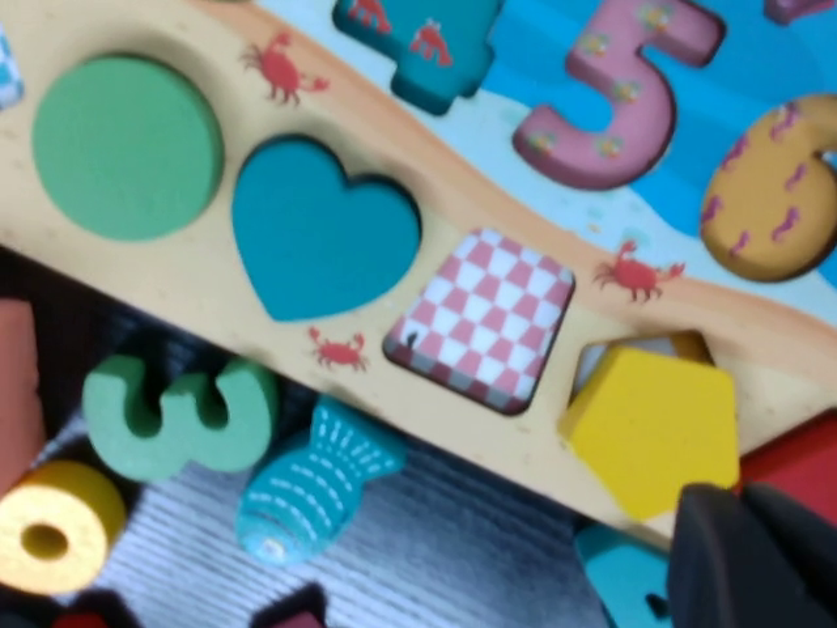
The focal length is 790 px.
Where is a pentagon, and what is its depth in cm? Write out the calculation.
Pixel: (653, 425)
Endpoints: (599, 479), (724, 372)
Size in the image = √((724 − 599)² + (479 − 372)²) = 165 px
Actual size ≈ 3.2 cm
Depth = focal length × actual size ÷ size in the image = 790 × 3.2 ÷ 165 = 15.3 cm
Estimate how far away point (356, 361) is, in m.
0.167
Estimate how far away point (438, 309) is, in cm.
16.7
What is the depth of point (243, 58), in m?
0.149
